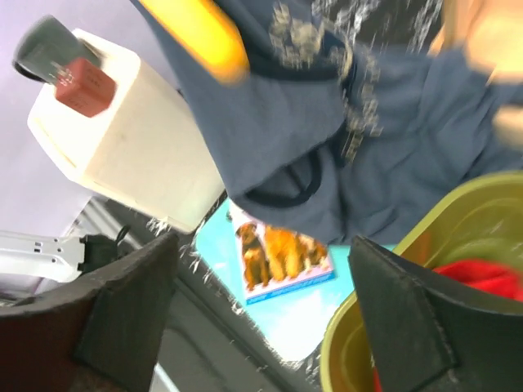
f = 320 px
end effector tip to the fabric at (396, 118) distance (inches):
14.5
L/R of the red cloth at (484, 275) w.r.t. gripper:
right
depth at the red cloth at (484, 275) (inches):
13.9
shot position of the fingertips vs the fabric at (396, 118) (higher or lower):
lower
